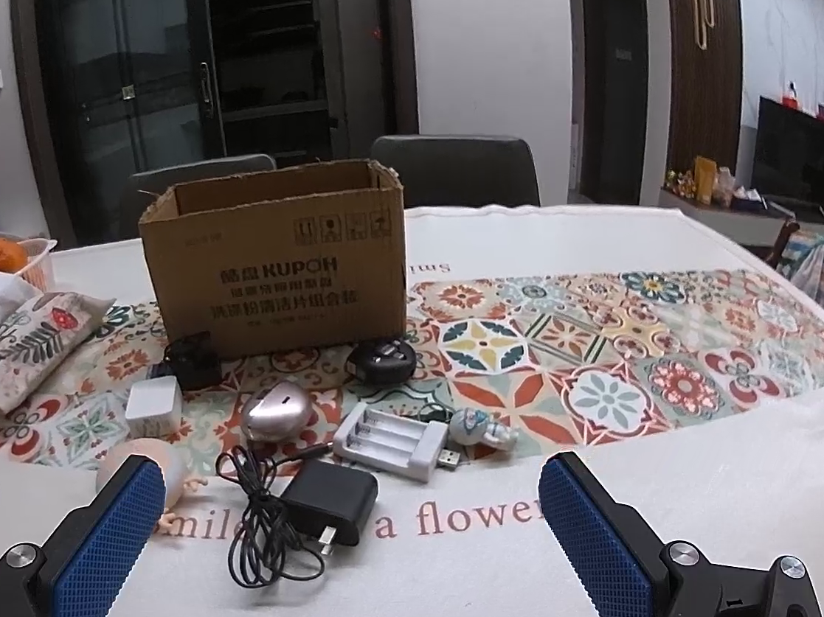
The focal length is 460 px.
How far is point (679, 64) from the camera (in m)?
1.792
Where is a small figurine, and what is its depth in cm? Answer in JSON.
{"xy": [480, 428], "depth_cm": 29.9}
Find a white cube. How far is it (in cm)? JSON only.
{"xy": [153, 405], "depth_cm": 34.3}
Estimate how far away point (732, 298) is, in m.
0.449
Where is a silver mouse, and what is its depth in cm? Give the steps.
Position in the image: (275, 410)
Edges: (247, 437), (309, 395)
Span in the image = sqrt((309 - 247)^2 + (437 - 395)^2) = 75 px
Physical span: about 5.7 cm
Depth = focal length * physical span / span in the image = 460 * 5.7 / 75 = 35.0 cm
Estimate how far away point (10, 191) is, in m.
1.491
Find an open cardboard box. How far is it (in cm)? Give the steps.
Position in the image: (278, 276)
Edges: (150, 277), (406, 244)
Span in the image = sqrt((406 - 150)^2 + (277 - 244)^2) = 258 px
Physical span: about 22.6 cm
Depth = focal length * physical span / span in the image = 460 * 22.6 / 258 = 40.3 cm
